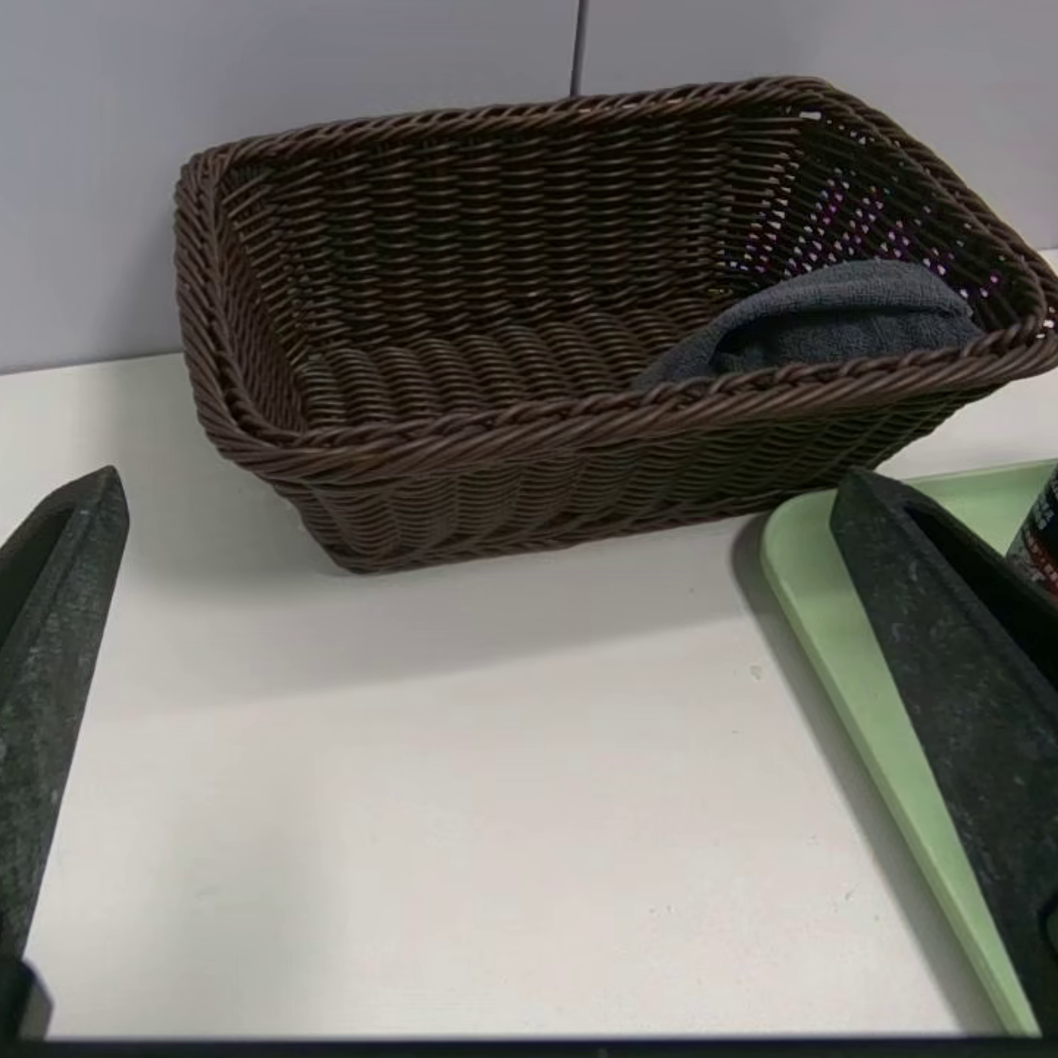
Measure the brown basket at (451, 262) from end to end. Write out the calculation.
Actual size ≈ 29.7 cm
Endpoints: (189, 370), (1035, 254)
Apparent size = √((1035 − 189)² + (370 − 254)²) = 854 px
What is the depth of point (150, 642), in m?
0.355
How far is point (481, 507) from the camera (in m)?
0.335
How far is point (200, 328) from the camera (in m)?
0.318
